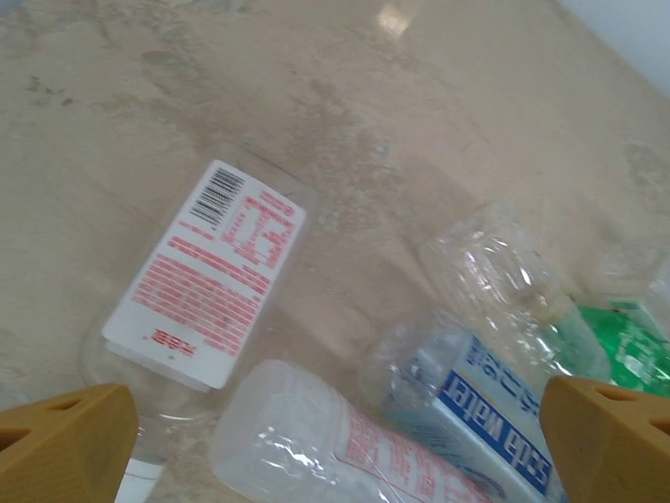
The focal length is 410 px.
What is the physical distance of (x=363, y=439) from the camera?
0.163 meters

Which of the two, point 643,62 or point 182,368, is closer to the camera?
point 182,368

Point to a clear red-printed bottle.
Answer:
[210, 272]

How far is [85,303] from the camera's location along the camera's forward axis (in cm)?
19.4

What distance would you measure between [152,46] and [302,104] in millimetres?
99

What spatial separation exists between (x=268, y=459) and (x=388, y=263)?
0.150m

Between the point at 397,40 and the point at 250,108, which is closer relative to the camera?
the point at 250,108

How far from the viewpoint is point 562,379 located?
84 millimetres

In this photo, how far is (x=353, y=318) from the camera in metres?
0.246

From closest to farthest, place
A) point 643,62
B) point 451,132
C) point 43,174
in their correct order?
point 43,174, point 451,132, point 643,62

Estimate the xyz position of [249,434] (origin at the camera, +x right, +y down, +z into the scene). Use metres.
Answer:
(-0.030, 0.068, 0.150)

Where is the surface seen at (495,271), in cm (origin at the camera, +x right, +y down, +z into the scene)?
(9.1, 1.3, 22.5)

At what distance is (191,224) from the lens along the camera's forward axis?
0.179 m

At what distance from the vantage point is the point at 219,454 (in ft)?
0.511

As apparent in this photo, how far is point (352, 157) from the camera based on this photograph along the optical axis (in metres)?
0.283

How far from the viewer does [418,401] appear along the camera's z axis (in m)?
0.192

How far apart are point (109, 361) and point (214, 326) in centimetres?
6.4

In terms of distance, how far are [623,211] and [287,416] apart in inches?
15.49
